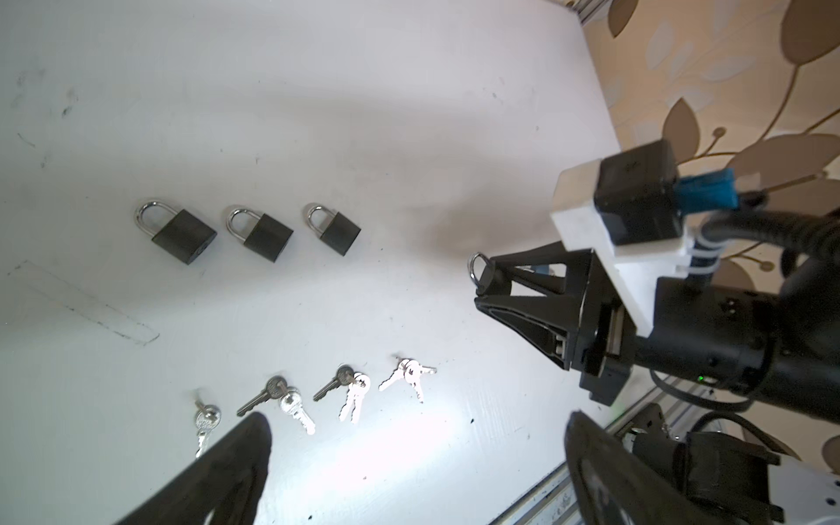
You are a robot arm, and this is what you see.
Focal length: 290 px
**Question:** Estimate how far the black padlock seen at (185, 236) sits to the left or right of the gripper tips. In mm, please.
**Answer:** left by 182 millimeters

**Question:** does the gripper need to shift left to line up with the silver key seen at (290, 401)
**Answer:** yes

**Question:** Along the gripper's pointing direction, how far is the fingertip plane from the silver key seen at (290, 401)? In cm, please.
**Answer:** approx. 11.2 centimeters

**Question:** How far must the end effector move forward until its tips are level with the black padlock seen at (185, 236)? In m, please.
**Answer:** approx. 0.155 meters

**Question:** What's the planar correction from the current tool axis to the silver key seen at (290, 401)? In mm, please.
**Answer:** left by 107 millimeters, then down by 122 millimeters

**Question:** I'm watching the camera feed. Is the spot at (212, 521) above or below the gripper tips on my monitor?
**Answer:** below

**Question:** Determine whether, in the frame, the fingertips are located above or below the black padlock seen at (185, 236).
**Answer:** below

